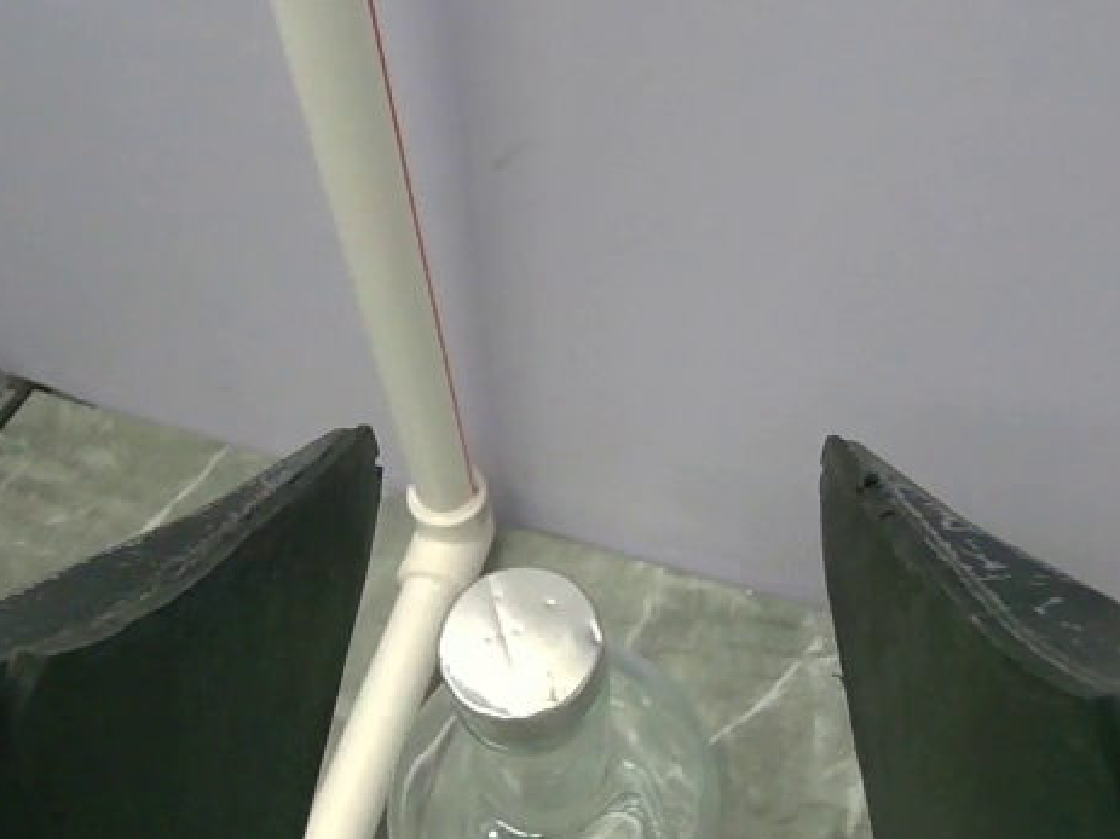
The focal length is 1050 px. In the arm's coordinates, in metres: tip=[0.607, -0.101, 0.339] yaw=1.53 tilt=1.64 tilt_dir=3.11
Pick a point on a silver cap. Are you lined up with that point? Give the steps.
Silver cap: at (518, 644)
Spot straight below the gripper: (590, 707)
Offset right in the image ≈ -0.014 m
Offset up in the image ≈ 0.008 m
Image right, in the arm's axes = (cos(yaw), sin(yaw)) = (cos(1.53), sin(1.53)) = (0.041, 0.999)
Image up, in the arm's axes = (-sin(yaw), cos(yaw)) = (-0.999, 0.041)
Move = offset right × image right + offset up × image up = -0.014 × (0.041, 0.999) + 0.008 × (-0.999, 0.041) = (-0.009, -0.014) m
Target = tip + move = (0.607, -0.101) + (-0.009, -0.014) = (0.598, -0.115) m
Length of the move = √((-0.009)² + (-0.014)²) = 0.017 m
Lined up (within 0.02 m)? 0.017 < 0.02, so yes
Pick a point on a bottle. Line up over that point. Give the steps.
Bottle: at (555, 799)
Spot straight below the gripper: (590, 707)
Offset right in the image ≈ -0.007 m
Offset up in the image ≈ -0.003 m
Image right, in the arm's axes = (cos(yaw), sin(yaw)) = (cos(1.53), sin(1.53)) = (0.041, 0.999)
Image up, in the arm's axes = (-sin(yaw), cos(yaw)) = (-0.999, 0.041)
Move = offset right × image right + offset up × image up = -0.007 × (0.041, 0.999) + (-0.003) × (-0.999, 0.041) = (0.003, -0.007) m
Target = tip + move = (0.607, -0.101) + (0.003, -0.007) = (0.610, -0.108) m
Length of the move = √(0.003² + (-0.007)²) = 0.008 m
Already lined up (within 0.02 m)? 0.008 < 0.02, so yes
